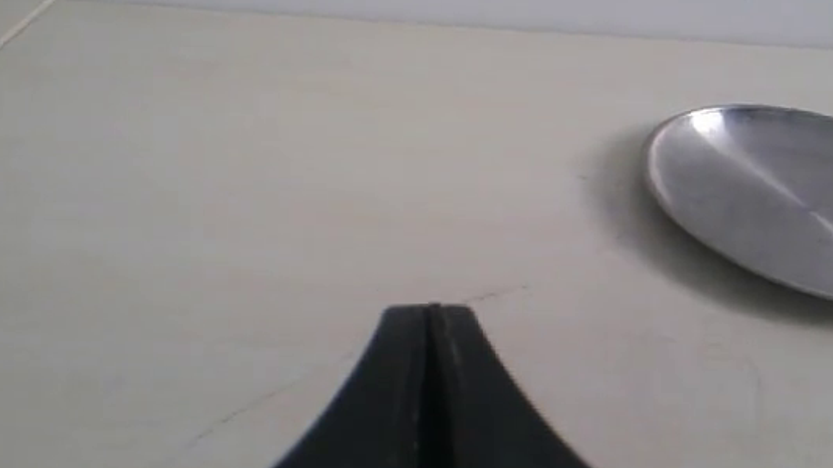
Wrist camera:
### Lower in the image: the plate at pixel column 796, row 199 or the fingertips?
The fingertips

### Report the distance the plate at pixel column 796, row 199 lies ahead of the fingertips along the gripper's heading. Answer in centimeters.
33.5cm

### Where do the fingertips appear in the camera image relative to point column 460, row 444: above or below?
Above

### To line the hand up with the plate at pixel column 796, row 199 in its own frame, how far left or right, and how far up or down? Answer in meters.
Right: 0.225m; down: 0.119m

